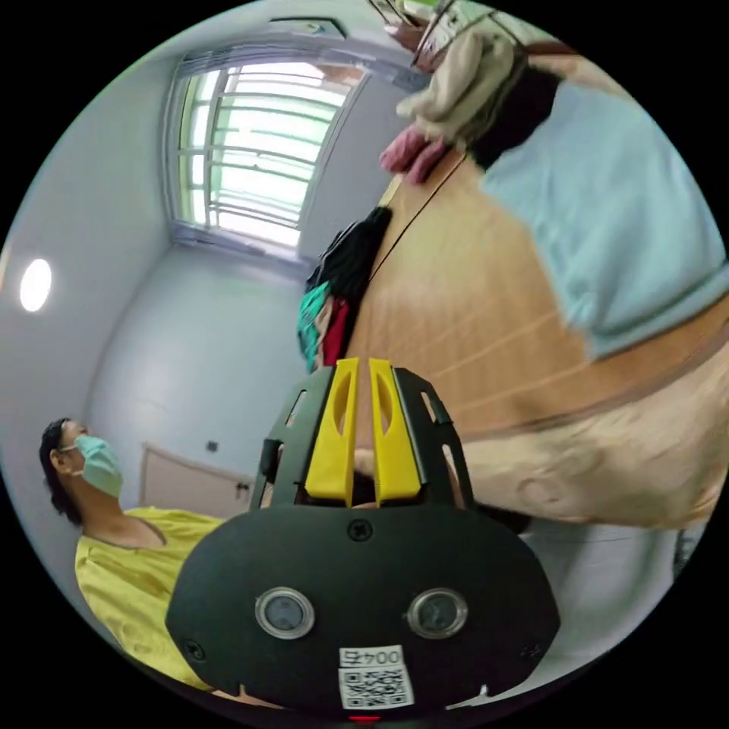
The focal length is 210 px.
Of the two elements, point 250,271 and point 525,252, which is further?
point 250,271

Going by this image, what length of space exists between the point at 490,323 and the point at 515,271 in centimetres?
11.1

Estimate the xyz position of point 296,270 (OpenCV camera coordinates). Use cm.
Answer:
(-134.5, -192.1, 367.4)

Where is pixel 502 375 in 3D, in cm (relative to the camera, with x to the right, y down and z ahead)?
(21.8, 0.7, 30.0)

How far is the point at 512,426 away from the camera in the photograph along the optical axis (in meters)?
0.259

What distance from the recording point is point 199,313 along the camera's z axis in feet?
9.135

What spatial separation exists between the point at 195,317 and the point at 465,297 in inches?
152.57

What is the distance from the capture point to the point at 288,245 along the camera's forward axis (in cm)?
341.3

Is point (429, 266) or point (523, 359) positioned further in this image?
point (429, 266)

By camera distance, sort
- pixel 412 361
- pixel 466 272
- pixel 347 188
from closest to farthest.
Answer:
pixel 466 272 → pixel 412 361 → pixel 347 188

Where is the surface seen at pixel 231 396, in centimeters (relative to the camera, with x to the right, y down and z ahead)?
(-196.8, 37.3, 271.6)

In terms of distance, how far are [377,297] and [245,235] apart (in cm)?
381.1

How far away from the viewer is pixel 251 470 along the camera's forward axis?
8.218ft

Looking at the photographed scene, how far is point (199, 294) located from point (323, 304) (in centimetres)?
314.2

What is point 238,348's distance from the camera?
294.5cm

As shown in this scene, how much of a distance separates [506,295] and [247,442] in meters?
3.216

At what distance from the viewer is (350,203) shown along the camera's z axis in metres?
2.476

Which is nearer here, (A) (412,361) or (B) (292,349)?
(A) (412,361)

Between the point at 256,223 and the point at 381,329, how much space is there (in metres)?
3.820

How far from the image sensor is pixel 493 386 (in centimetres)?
31.1

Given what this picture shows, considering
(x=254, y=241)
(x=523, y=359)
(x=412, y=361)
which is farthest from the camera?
(x=254, y=241)

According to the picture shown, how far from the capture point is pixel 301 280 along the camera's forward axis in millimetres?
3738

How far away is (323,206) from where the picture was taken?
2541 mm
